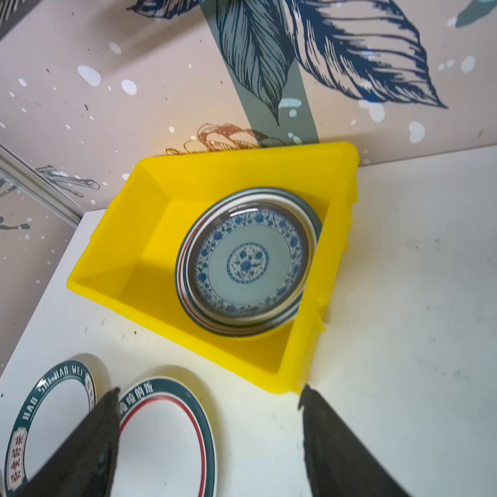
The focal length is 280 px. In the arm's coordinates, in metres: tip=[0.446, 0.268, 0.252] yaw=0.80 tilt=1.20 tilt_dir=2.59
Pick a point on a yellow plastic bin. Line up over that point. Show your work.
Yellow plastic bin: pixel (203, 172)
Where the gripper would land: (334, 450)
Gap right in the picture ≈ -0.092 m
Gap up in the picture ≈ 0.334 m
Picture right, in the arm's axes = (cos(yaw), sin(yaw)) = (cos(0.80), sin(0.80)) = (0.697, 0.717)
Picture up, in the arm's axes = (-sin(yaw), cos(yaw)) = (-0.717, 0.697)
Move = gap right × picture right + gap up × picture up = -0.092 × (0.697, 0.717) + 0.334 × (-0.717, 0.697) = (-0.304, 0.167) m
Target = tip + move = (0.446, 0.268) + (-0.304, 0.167) = (0.142, 0.435) m
Distance to move = √((-0.304)² + 0.167²) = 0.347 m
Lined up before the move (within 0.02 m)? 0.347 ≥ 0.02, so no
